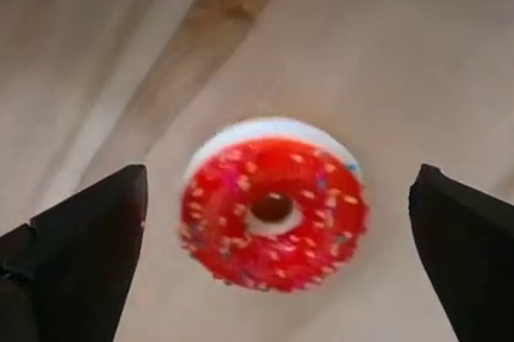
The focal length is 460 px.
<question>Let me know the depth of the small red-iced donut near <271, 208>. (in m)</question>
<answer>I'd estimate 0.117 m.</answer>
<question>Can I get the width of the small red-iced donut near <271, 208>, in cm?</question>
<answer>Maybe 4.6 cm.</answer>
